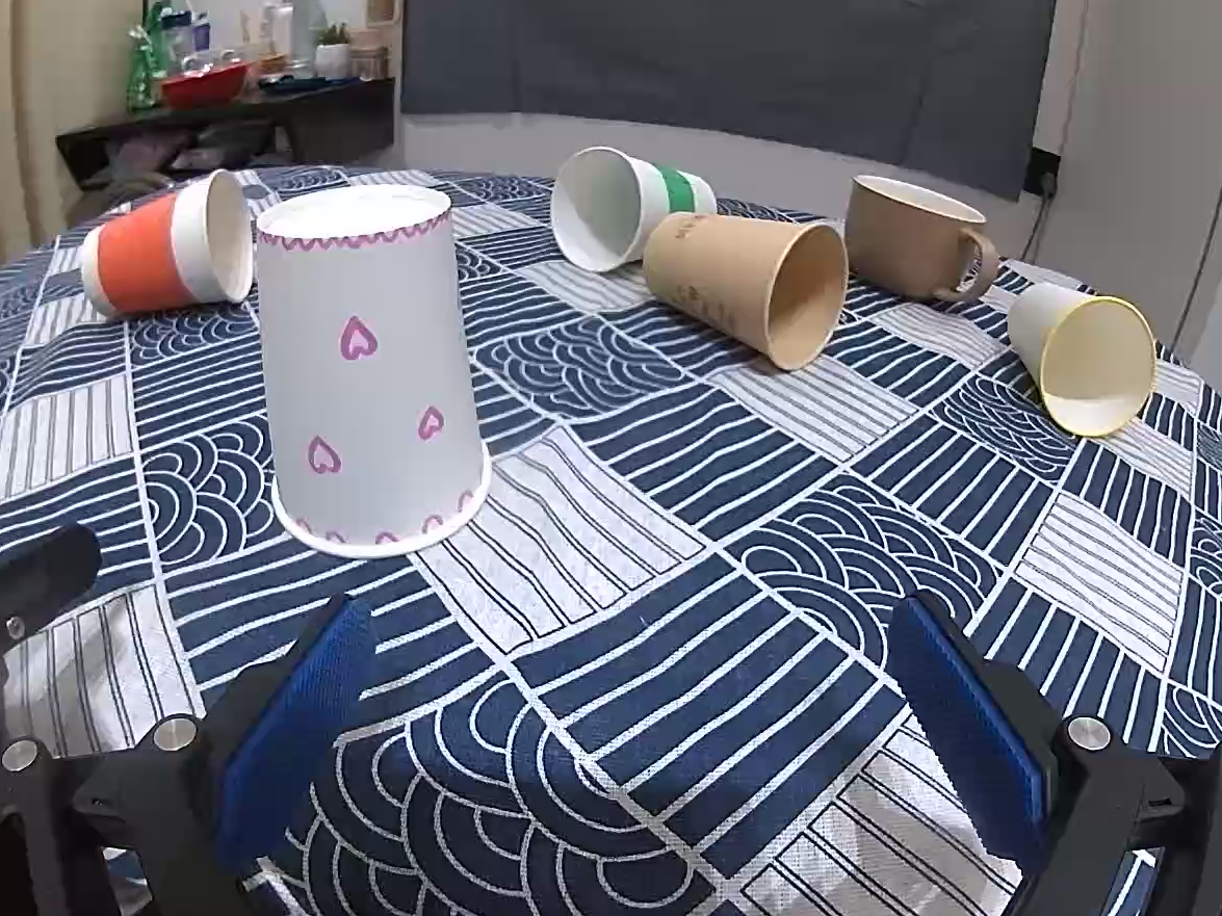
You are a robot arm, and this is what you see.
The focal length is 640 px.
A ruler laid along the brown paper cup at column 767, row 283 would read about 99 mm.
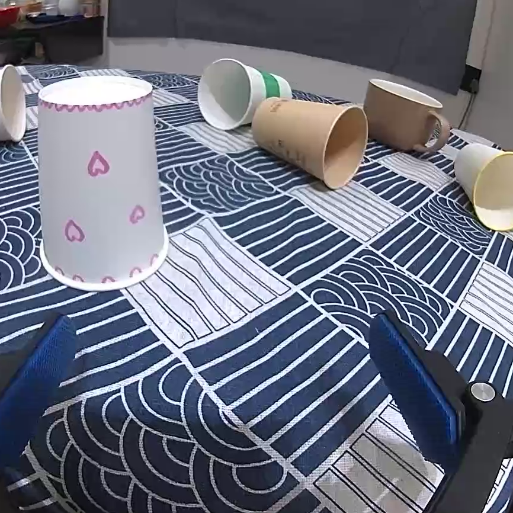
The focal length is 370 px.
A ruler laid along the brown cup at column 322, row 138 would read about 99 mm.
